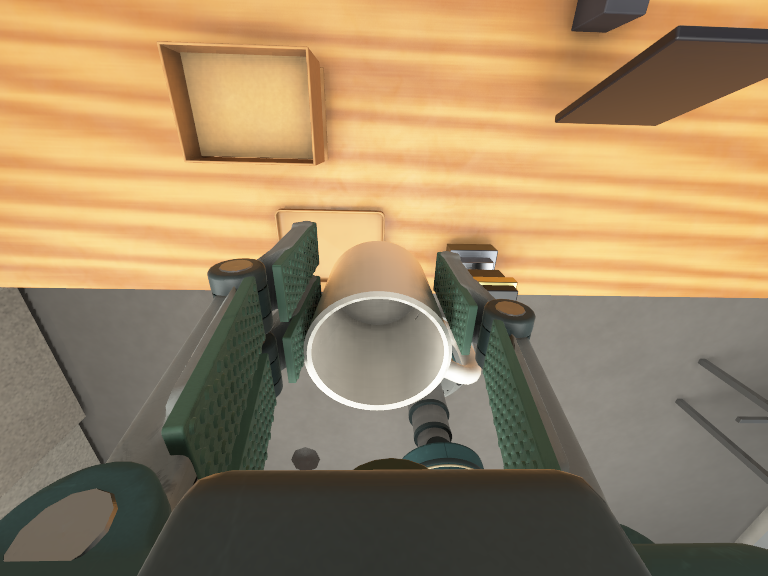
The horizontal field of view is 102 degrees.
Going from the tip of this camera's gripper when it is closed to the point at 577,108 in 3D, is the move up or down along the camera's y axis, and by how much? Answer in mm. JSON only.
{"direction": "up", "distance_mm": 198}

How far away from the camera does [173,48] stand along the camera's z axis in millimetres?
346

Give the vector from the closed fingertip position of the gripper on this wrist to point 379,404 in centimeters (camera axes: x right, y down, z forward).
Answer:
(0.1, 6.7, 0.0)

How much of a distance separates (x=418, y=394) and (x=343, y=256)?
0.100 meters

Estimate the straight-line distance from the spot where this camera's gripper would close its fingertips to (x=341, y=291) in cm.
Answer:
2.8

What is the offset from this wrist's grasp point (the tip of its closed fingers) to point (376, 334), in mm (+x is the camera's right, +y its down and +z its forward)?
(-2, 36, 58)

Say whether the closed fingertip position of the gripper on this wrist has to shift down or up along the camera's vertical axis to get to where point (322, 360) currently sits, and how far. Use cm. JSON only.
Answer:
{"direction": "down", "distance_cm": 4.2}

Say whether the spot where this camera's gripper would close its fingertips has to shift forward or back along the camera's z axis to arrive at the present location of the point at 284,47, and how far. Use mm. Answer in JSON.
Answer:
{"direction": "forward", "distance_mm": 159}

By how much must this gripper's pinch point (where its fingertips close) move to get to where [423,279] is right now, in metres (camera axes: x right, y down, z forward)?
(0.027, -0.004, 0.011)

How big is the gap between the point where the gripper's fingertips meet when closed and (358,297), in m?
0.034

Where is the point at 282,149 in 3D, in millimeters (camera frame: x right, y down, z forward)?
(-133, -181, 408)

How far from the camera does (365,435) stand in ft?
6.041

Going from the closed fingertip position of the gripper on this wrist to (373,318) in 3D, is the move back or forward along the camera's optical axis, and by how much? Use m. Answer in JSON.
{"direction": "forward", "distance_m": 0.067}

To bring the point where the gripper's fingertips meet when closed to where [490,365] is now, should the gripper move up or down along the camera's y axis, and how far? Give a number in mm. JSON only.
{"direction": "down", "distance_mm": 31}

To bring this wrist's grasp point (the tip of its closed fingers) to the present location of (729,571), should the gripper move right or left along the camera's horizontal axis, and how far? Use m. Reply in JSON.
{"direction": "right", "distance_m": 0.043}

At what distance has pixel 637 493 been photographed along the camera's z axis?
2.138 meters

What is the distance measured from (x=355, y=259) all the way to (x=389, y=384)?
0.078 meters

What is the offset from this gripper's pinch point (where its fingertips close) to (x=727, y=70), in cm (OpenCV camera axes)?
(29.9, -18.6, 9.3)

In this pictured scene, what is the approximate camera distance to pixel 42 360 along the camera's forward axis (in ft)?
4.733

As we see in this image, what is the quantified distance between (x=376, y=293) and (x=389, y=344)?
87 millimetres
